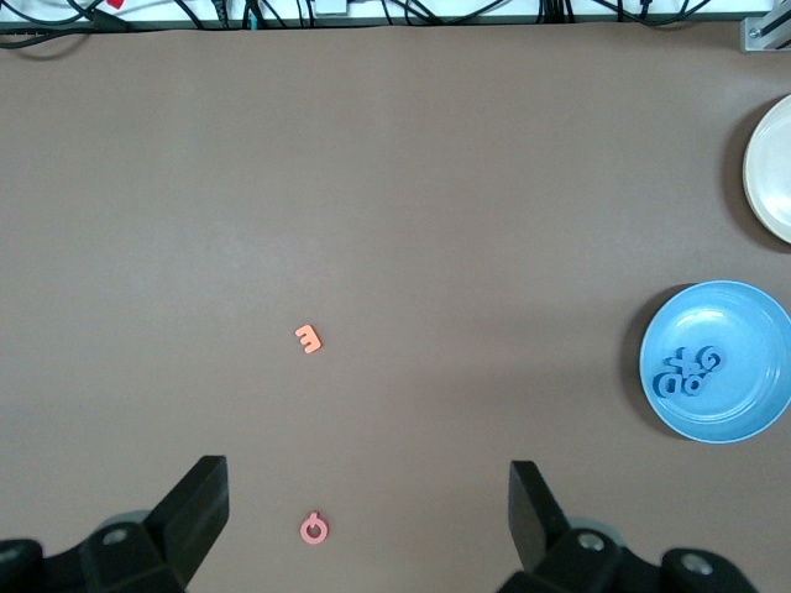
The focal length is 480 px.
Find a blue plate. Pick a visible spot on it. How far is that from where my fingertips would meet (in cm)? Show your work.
Where the fingertips would meet: at (369, 482), depth ≈ 16.4 cm
Blue plate: at (714, 352), depth ≈ 59.0 cm
Ahead = object depth - fingertip depth = 59.0 - 16.4 = 42.6 cm
Right of the fingertips ≈ 40.2 cm
Down from the fingertips ≈ 0.1 cm
Distance = sqrt(ahead^2 + right^2 + down^2) = sqrt(42.6^2 + 40.2^2 + 0.1^2) = 58.6 cm
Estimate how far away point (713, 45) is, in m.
0.597
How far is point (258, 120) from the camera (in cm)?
58.6
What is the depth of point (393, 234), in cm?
59.2
